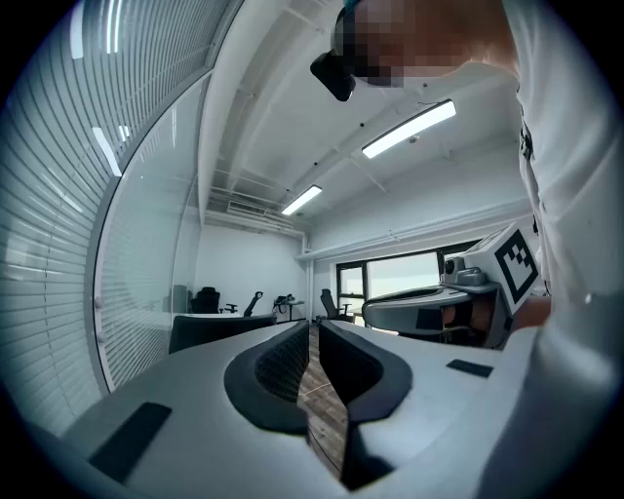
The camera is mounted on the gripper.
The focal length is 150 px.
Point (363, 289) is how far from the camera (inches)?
around 134.8 inches
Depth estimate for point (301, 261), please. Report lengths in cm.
around 458.5 centimeters
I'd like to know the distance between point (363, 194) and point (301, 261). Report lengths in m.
around 2.632 meters
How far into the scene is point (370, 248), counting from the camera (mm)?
around 3226 millimeters
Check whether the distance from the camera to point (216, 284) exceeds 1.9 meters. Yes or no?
yes
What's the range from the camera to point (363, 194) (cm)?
around 326.9 centimeters
